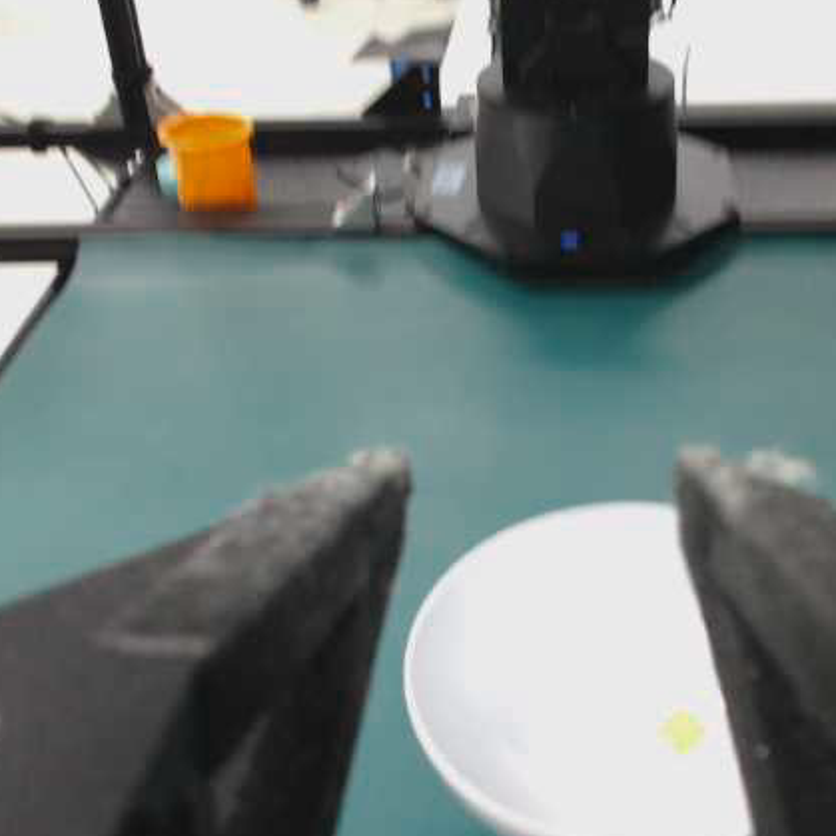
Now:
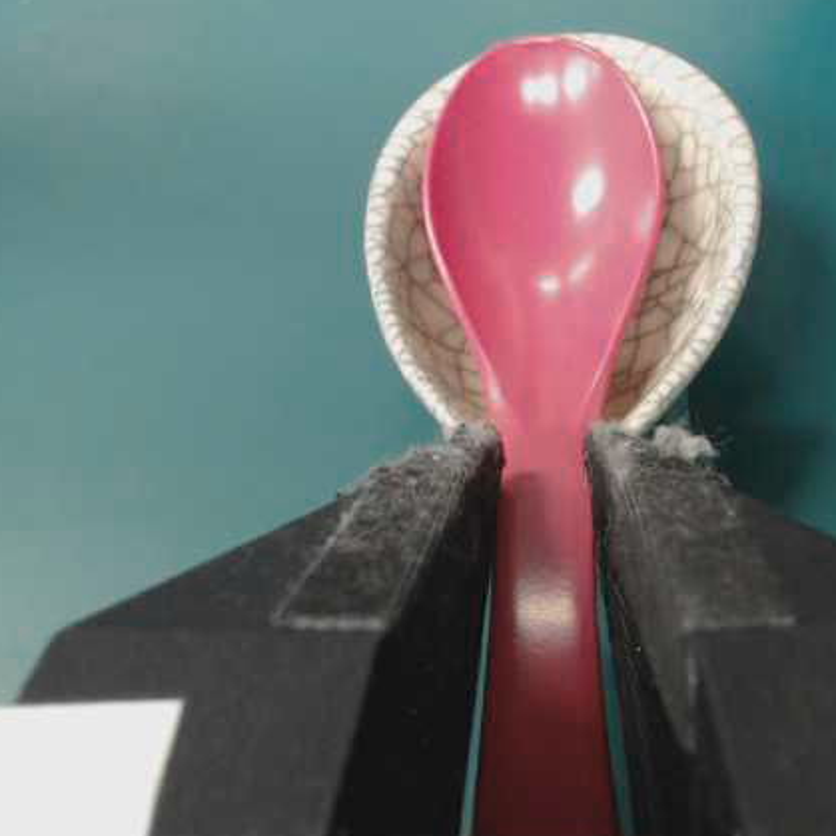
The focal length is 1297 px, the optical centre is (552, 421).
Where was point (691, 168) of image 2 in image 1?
out of view
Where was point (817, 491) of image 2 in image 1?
out of view
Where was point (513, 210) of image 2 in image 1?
out of view
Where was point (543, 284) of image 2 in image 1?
out of view
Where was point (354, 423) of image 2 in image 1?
out of view
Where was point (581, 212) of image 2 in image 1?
out of view
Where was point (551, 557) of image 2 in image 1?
out of view
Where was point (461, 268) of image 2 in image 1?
out of view
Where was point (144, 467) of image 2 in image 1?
out of view
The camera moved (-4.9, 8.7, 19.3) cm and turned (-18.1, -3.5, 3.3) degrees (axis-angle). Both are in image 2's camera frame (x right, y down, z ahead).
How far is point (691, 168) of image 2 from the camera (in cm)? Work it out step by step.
In image 1: out of view, so can't triangulate
Estimated depth ~ 21.2 cm
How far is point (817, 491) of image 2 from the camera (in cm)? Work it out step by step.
In image 1: out of view, so can't triangulate
Estimated depth ~ 20.2 cm
